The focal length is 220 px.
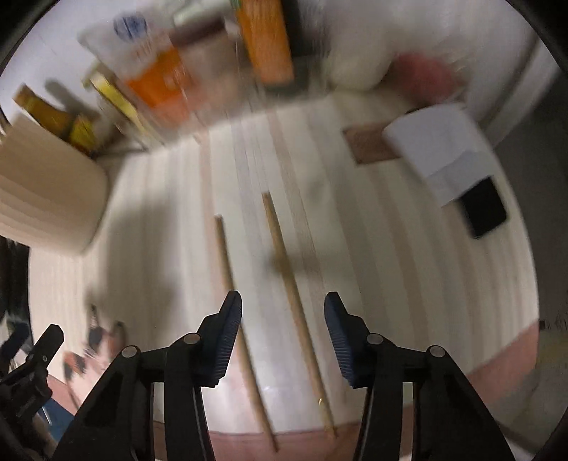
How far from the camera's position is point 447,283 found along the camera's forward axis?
0.455 feet

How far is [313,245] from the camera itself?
0.545ft

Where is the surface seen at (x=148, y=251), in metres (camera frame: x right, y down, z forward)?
(-0.136, 0.013, 0.191)

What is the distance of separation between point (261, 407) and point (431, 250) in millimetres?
186

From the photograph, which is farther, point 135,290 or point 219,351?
point 135,290

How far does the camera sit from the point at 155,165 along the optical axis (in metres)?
0.22

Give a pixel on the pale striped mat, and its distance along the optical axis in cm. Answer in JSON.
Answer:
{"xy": [390, 248], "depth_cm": 15.5}

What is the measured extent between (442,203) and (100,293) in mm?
372

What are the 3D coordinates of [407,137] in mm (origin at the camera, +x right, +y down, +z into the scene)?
(115, -96, 167)

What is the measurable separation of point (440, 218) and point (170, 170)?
0.27 metres

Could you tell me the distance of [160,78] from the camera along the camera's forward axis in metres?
0.15

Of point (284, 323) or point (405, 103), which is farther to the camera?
point (405, 103)

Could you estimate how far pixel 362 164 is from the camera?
0.18 metres

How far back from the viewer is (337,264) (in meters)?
0.16

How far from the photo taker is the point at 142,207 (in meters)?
0.21

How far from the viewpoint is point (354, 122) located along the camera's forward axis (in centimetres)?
18.8

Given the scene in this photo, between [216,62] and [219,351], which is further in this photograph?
[216,62]

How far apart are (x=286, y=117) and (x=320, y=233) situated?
0.13m

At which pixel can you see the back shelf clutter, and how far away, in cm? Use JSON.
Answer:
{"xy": [198, 67], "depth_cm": 14.8}
